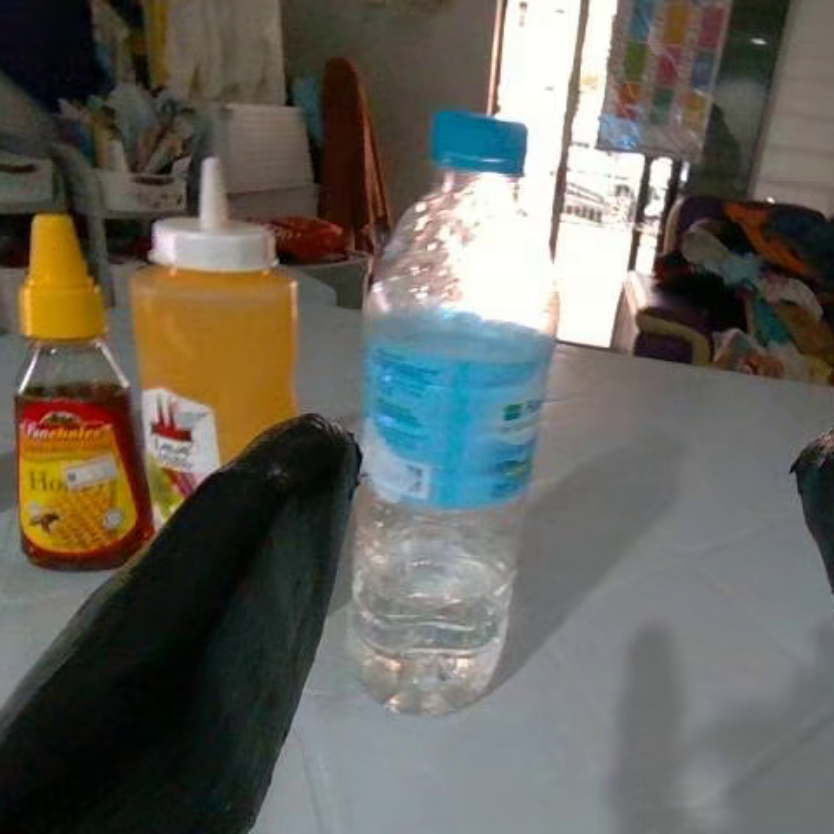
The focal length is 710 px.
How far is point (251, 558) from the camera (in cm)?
6.5
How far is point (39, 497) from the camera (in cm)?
29.9
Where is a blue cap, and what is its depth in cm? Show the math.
Position in the image: (468, 139)
Edges: (433, 136), (526, 149)
Size in the image = √((526 - 433)² + (149 - 136)²) = 94 px
Physical size ≈ 3.0 cm
Depth = focal length × physical size / size in the image = 710 × 3.0 / 94 = 22.7 cm
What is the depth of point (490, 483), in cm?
22.6
